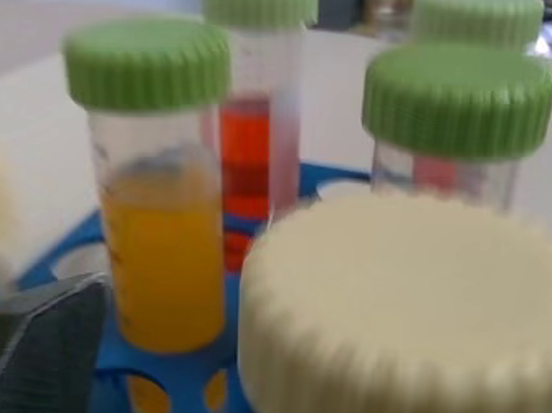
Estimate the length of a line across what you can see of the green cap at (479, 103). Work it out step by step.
Actual size: about 3.4 cm
Edge pixels: (365, 89), (549, 113)
Size in the image = sqrt((549 - 365)^2 + (113 - 89)^2) = 186 px
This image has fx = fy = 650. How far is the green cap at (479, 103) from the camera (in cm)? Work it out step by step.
Distance from the camera = focal length * actual size / size in the image = 650 * 3.4 / 186 = 11.9 cm
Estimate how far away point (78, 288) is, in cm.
9.0
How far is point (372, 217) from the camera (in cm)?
7.9
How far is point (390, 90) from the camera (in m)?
0.119
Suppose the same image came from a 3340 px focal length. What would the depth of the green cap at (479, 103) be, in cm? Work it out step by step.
Distance from the camera = focal length * actual size / size in the image = 3340 * 3.4 / 186 = 61.1 cm
